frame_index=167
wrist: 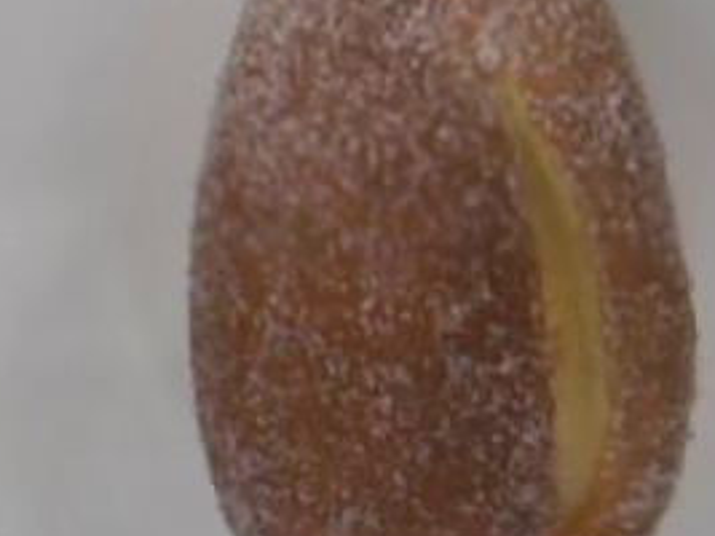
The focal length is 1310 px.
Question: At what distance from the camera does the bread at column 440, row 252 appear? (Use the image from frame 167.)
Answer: 14.9 cm

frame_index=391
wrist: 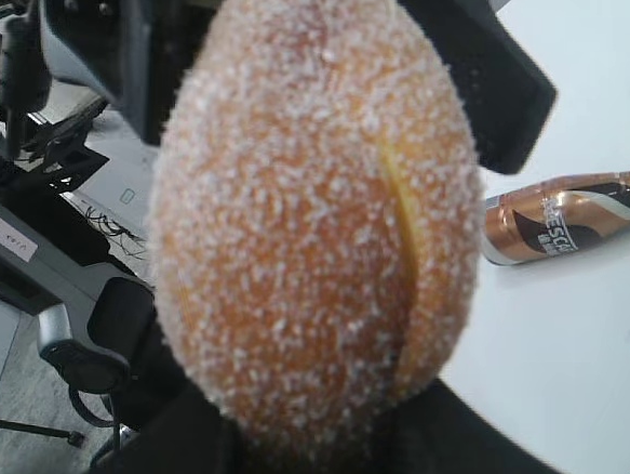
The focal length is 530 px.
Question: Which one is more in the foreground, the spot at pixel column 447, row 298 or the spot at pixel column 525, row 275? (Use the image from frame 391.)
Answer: The spot at pixel column 447, row 298

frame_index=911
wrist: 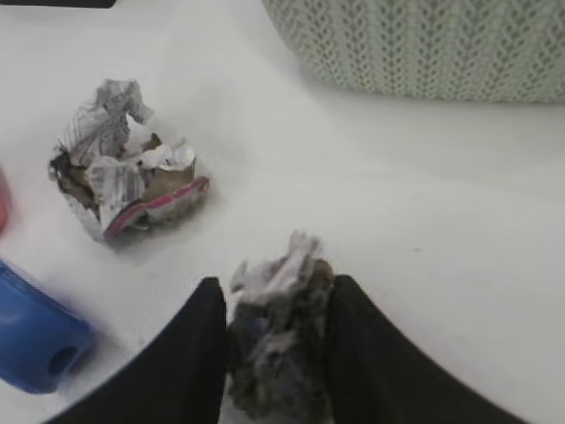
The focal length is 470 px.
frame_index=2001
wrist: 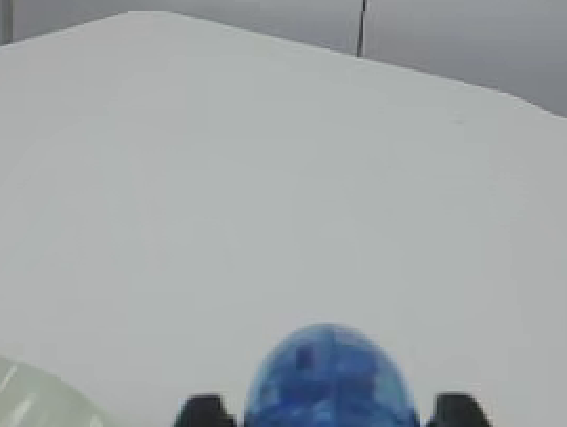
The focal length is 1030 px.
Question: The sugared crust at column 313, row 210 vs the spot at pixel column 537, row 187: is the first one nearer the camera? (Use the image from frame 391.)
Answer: Yes

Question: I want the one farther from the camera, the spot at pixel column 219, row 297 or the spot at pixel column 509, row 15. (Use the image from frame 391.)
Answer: The spot at pixel column 509, row 15

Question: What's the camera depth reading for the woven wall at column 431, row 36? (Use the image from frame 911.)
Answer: 12.8 cm

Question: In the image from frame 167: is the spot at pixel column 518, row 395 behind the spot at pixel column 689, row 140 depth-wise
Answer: No

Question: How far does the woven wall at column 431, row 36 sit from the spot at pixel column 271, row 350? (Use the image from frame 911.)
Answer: 9.2 cm

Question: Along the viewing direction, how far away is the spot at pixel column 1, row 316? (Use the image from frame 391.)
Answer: 369.2 cm

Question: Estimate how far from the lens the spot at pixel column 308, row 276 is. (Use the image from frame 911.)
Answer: 10.8 cm

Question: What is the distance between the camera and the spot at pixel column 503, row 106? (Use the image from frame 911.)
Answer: 15.3 cm

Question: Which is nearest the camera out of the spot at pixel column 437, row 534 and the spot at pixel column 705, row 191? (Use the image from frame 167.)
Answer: The spot at pixel column 437, row 534

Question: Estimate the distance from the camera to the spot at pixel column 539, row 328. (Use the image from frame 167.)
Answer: 15.4 cm

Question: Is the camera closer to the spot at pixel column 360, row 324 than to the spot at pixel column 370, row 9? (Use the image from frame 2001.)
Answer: Yes

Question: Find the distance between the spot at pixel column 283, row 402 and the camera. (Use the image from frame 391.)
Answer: 7.4 cm

